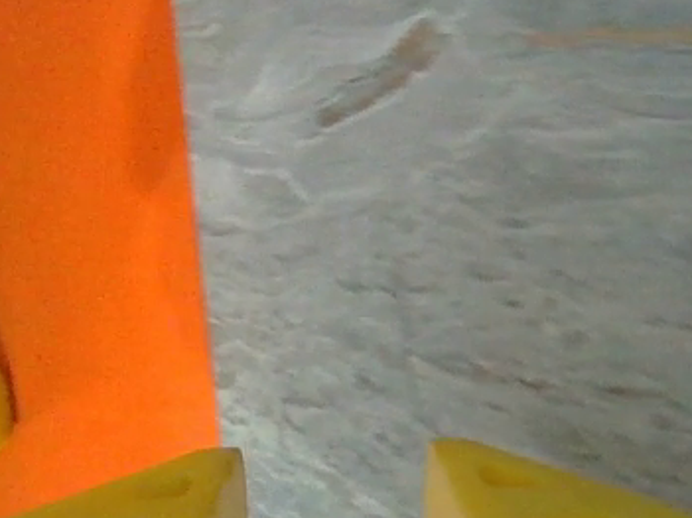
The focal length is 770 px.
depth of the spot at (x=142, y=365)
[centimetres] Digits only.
14.9
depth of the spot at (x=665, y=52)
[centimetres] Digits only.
8.4
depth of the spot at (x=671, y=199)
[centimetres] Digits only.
8.7
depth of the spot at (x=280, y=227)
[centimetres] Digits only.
12.4
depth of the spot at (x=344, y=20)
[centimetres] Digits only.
10.9
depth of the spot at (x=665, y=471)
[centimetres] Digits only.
9.4
